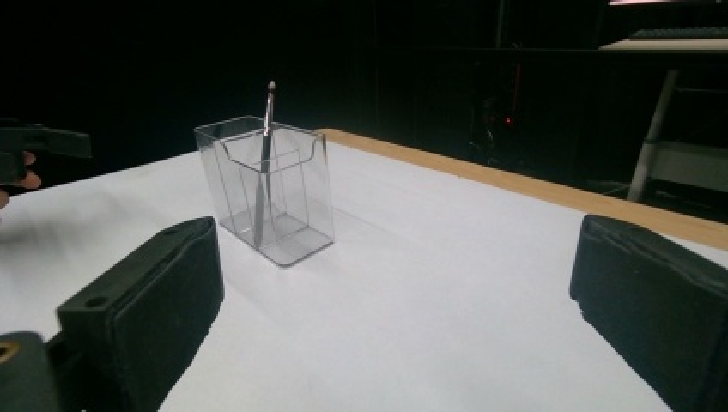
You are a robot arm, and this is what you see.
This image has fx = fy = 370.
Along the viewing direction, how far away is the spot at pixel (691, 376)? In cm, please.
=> 6.2 centimetres
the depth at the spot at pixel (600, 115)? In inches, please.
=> 58.4 inches
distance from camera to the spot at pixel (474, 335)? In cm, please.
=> 23.8 centimetres
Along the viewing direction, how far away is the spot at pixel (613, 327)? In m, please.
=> 0.077 metres
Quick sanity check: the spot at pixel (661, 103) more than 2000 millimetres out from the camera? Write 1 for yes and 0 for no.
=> 0
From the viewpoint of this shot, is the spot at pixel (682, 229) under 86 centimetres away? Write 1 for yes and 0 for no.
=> 1
